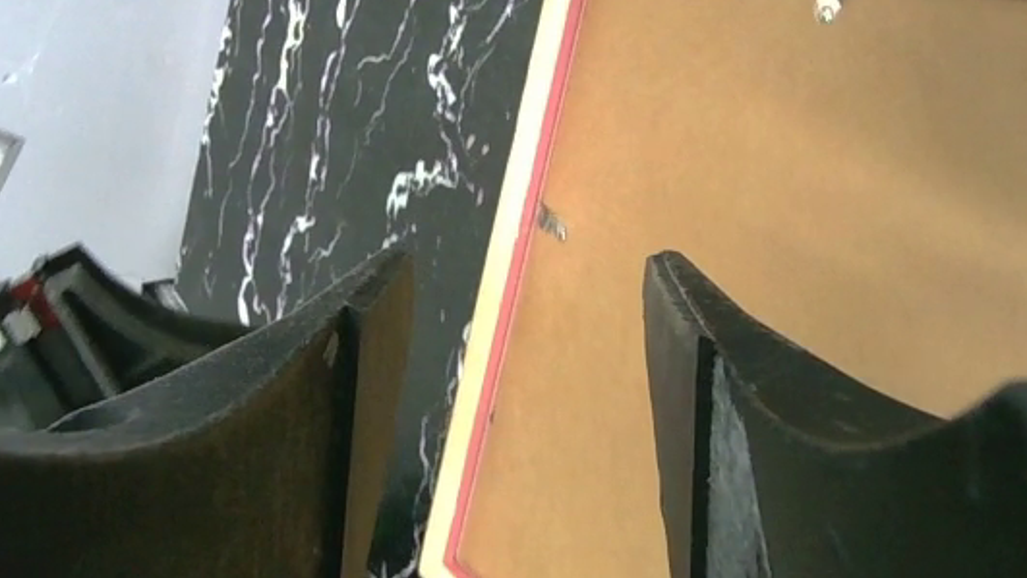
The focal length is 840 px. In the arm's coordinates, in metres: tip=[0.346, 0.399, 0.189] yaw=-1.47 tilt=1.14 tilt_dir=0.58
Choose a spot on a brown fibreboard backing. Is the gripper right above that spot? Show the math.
Brown fibreboard backing: pixel (1000, 188)
Going straight down, the gripper lands at: (898, 246)
Offset right in the image: about 0.030 m
Offset up in the image: about 0.017 m
Image right, in the arm's axes = (cos(yaw), sin(yaw)) = (cos(-1.47), sin(-1.47)) = (0.101, -0.995)
Image up, in the arm's axes = (-sin(yaw), cos(yaw)) = (0.995, 0.101)
Move = offset right * image right + offset up * image up = 0.030 * (0.101, -0.995) + 0.017 * (0.995, 0.101) = (0.020, -0.028) m
New position = tip + move = (0.346, 0.399) + (0.020, -0.028) = (0.366, 0.371) m
Distance to move = sqrt(0.020^2 + (-0.028)^2) = 0.034 m
Lined up (within 0.02 m)? 0.034 >= 0.02, so no
